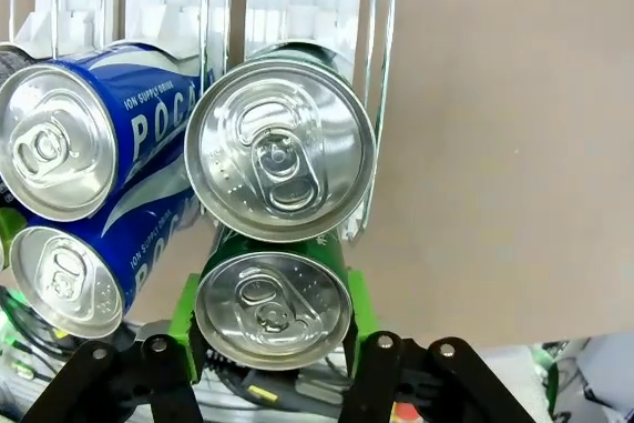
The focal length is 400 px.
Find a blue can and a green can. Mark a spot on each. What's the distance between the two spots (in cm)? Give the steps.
Blue can: pixel (80, 272), depth ~ 12.4 cm
Green can: pixel (273, 303), depth ~ 11.2 cm
Gap across the image ~ 6.7 cm
Depth gap = 12.4 - 11.2 = 1.2 cm
Total distance = sqrt(gap across the image**2 + depth gap**2) = sqrt(6.7**2 + 1.2**2) = 6.8 cm
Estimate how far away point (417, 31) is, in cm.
22.3
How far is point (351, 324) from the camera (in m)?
0.113
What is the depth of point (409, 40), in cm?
22.5
